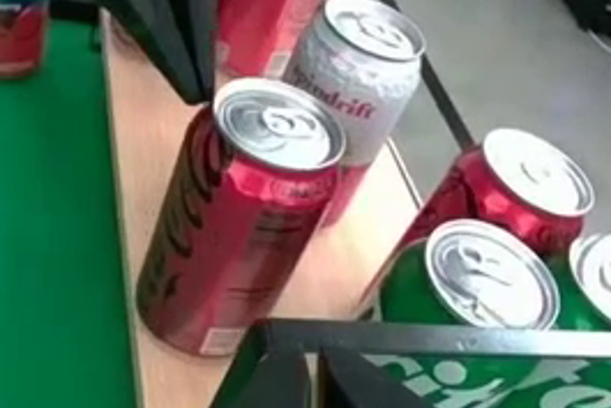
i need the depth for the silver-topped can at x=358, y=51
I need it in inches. 14.0 inches.
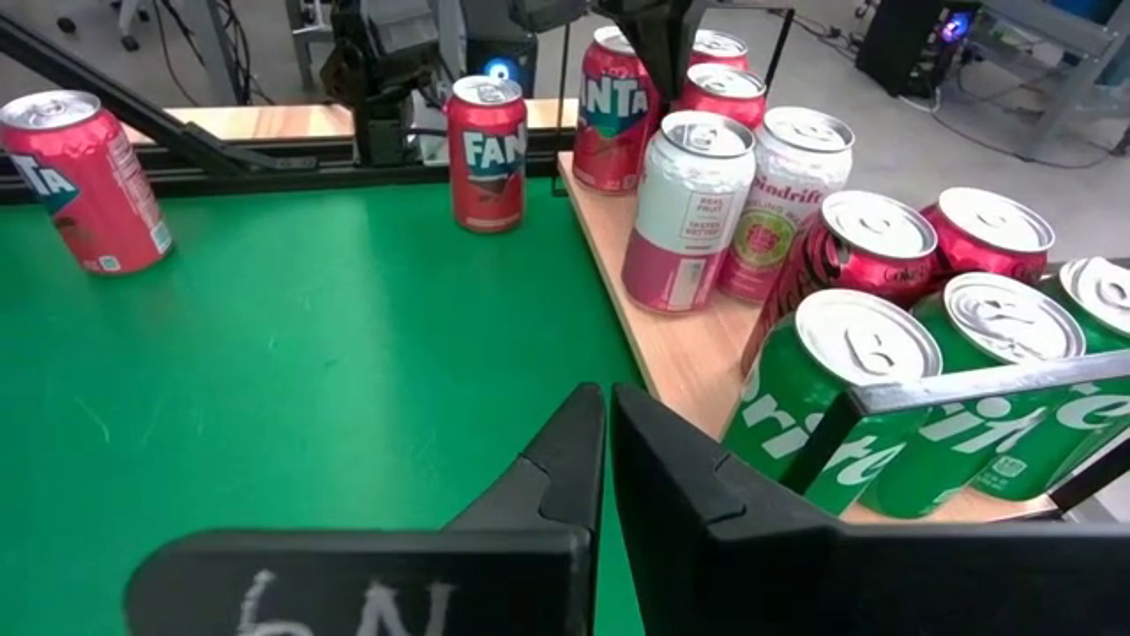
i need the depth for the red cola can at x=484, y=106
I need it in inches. 17.3 inches.
